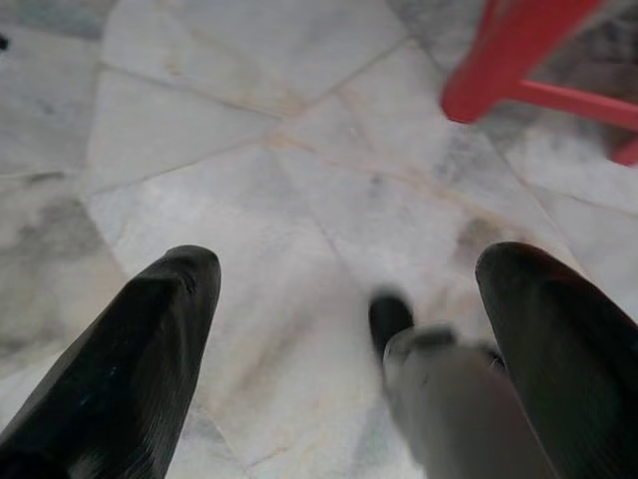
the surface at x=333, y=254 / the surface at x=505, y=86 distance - 35cm
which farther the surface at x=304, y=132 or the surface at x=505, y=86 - the surface at x=304, y=132
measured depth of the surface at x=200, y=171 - 69cm
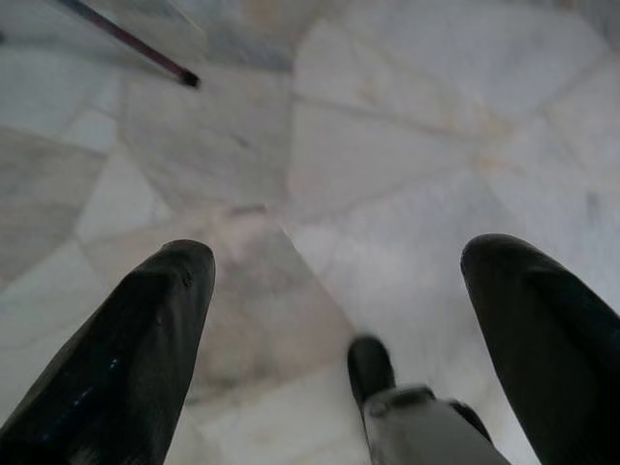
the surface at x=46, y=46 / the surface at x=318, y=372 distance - 87cm
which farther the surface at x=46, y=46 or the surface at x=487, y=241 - the surface at x=46, y=46
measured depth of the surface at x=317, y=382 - 64cm
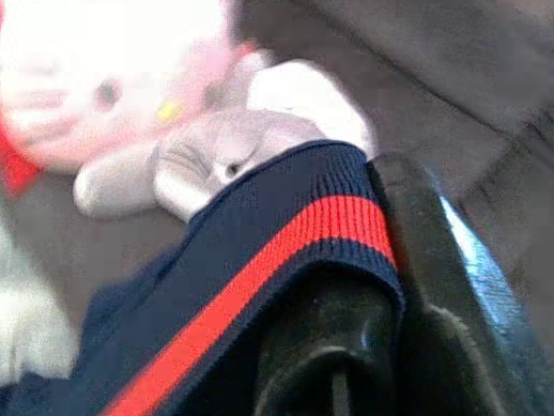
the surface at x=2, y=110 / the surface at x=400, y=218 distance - 72cm
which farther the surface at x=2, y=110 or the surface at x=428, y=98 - the surface at x=428, y=98
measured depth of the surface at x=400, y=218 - 7cm
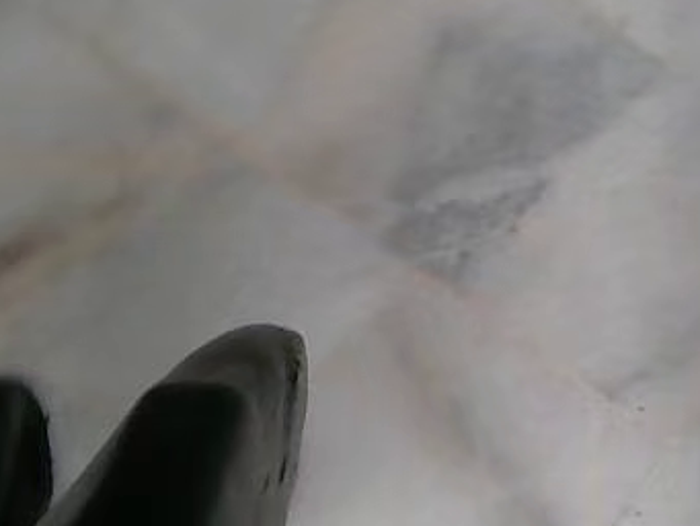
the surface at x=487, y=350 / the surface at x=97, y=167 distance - 33cm
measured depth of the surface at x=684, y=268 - 63cm
